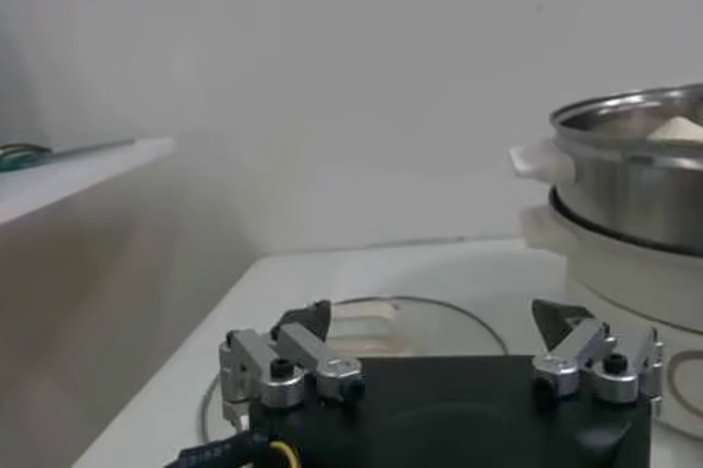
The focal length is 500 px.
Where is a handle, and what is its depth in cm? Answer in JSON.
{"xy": [543, 164], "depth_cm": 38.9}
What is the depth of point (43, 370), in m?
0.864
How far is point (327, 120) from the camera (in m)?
0.722
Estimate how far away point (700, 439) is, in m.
0.338
